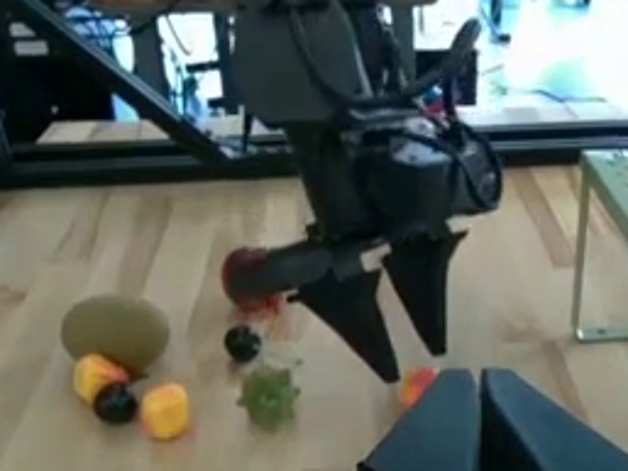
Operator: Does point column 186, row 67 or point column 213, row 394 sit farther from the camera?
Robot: Point column 186, row 67
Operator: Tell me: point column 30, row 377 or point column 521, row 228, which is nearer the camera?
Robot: Point column 30, row 377
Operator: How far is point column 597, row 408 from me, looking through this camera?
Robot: Approximately 18.6 in
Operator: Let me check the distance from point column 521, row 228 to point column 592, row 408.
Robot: Approximately 9.5 in
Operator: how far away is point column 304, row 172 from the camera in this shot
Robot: Approximately 18.2 in
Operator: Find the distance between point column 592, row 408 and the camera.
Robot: Approximately 18.7 in
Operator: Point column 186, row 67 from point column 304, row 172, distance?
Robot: Approximately 63.8 in
